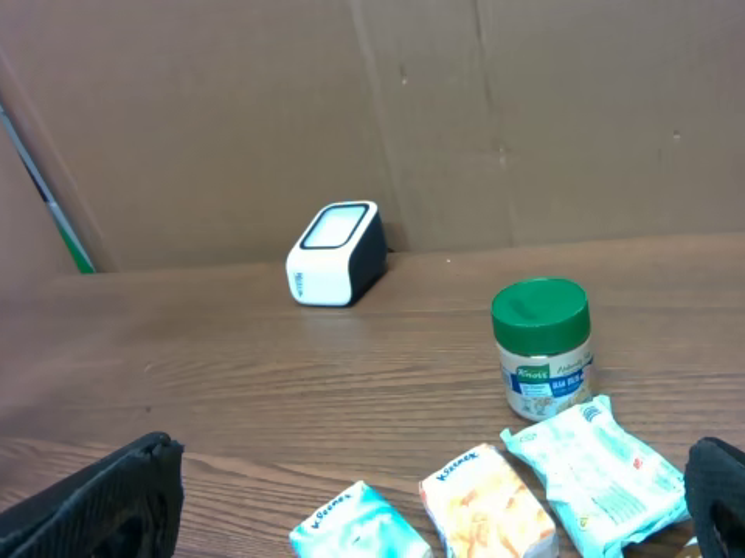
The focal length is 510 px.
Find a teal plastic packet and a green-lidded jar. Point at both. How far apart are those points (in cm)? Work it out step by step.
Teal plastic packet: pixel (613, 485), depth: about 26.5 cm
Green-lidded jar: pixel (540, 320), depth: about 32.0 cm
Offset in the image plane: about 8.8 cm
Depth offset = 32.0 - 26.5 = 5.5 cm
Distance = sqrt(offset in the image plane^2 + depth offset^2) = sqrt(8.8^2 + 5.5^2) = 10.4 cm
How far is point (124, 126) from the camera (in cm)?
77.8
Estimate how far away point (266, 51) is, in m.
0.632
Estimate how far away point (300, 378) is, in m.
0.466
